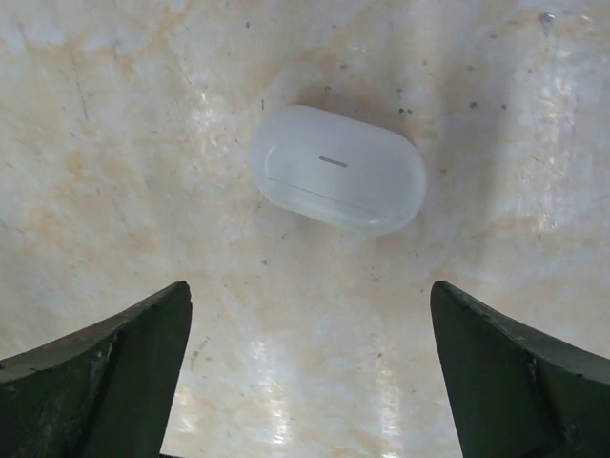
What's the distance from my viewpoint to pixel (x=202, y=35)? No need to be exact. Answer in a sentence.
=> Pixel (x=202, y=35) sits about 161 mm away.
Less than 400 mm between the lens and pixel (x=176, y=47)? (yes/no)
=> Yes.
Which of pixel (x=215, y=250) and pixel (x=454, y=49) is at the greater distance from the camera? Tell me briefly.
=> Pixel (x=215, y=250).
Of pixel (x=249, y=24) and pixel (x=31, y=416), is the latter farther from the camera? (yes/no)
=> No.
